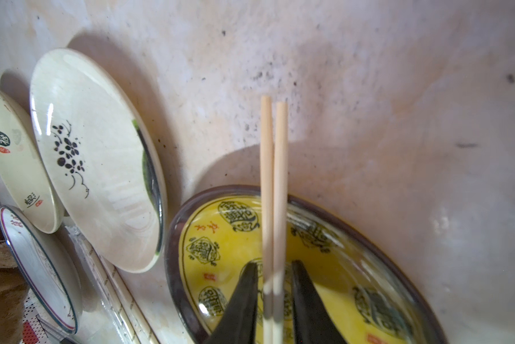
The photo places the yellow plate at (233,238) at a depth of 5 in.
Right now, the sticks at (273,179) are 2 in from the gripper tips.
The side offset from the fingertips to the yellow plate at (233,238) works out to 1 in left.
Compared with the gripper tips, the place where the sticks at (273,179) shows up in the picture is higher.
